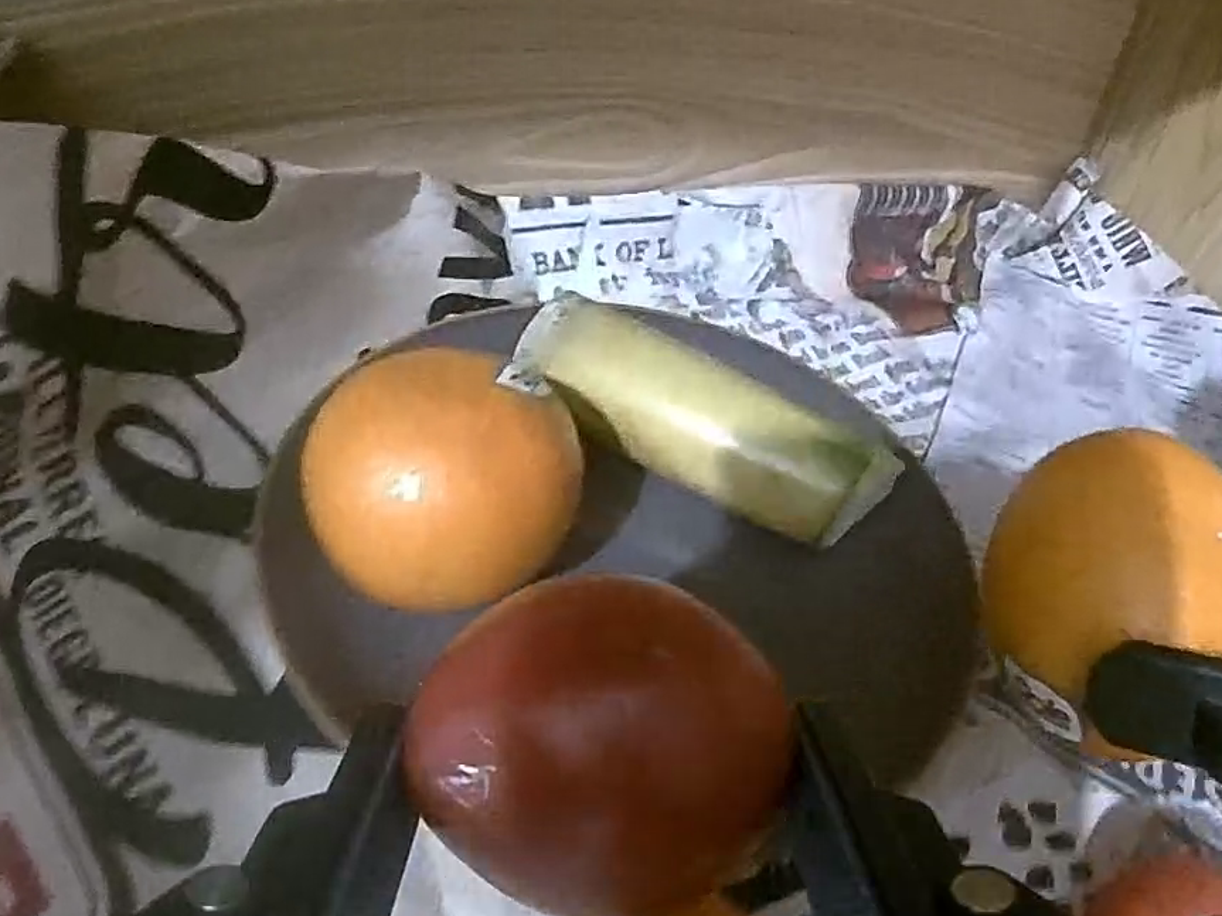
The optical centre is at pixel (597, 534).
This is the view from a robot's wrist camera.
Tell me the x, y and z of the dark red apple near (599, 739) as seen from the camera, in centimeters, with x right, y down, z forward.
[0.0, 2.6, 9.3]
